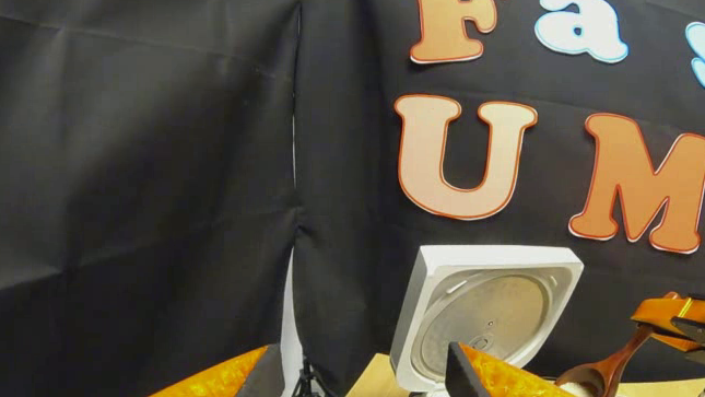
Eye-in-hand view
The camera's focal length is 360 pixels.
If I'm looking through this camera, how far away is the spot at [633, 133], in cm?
58.5 cm

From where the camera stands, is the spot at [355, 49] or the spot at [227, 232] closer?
the spot at [227, 232]

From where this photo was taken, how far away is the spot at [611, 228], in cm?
62.4 cm

